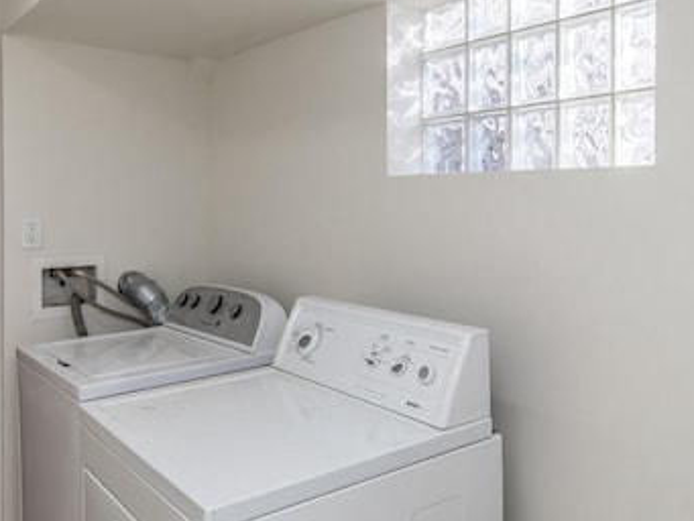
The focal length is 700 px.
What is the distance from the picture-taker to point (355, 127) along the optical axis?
6.81ft

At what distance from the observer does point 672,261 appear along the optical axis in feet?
4.34

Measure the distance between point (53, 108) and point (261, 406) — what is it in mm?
1419

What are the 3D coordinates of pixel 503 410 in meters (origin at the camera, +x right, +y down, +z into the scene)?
(0.38, 0.36, 1.67)

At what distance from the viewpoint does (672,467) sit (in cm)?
135

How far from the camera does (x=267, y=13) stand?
208 centimetres

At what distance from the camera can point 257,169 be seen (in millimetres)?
2549

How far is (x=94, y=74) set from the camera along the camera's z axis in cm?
253

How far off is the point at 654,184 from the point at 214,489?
0.99 m

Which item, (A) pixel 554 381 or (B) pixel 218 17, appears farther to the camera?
(B) pixel 218 17

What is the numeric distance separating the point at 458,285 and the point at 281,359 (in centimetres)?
55

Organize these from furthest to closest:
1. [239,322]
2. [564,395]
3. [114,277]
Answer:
[114,277], [239,322], [564,395]

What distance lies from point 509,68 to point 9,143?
1658 millimetres

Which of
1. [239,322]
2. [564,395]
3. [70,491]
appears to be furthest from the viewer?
[239,322]

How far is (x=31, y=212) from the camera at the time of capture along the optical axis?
2.42 m

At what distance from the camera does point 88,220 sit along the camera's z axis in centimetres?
256

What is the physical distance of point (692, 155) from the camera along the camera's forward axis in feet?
4.17

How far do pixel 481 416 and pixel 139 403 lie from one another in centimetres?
82

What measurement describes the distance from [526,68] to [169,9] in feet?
3.43

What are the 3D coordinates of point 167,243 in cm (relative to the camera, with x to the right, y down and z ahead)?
(-69, -7, 275)

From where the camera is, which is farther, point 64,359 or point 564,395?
point 64,359

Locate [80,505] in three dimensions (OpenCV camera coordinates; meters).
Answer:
(-0.64, 0.59, 1.75)

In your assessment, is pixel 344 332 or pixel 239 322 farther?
pixel 239 322
